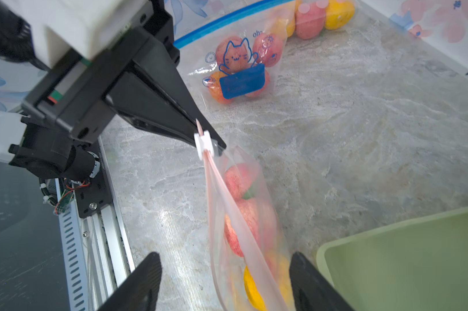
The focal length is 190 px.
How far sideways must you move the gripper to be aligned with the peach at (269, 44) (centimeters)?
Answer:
Something like 7.4 centimeters right.
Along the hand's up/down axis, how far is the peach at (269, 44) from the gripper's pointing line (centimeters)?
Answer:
You need 9.7 centimeters up.
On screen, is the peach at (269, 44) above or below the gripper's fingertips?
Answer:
The peach at (269, 44) appears above the gripper's fingertips in the 2D image.
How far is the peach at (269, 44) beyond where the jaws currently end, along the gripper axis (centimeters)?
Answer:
About 33.9 centimeters along the axis.
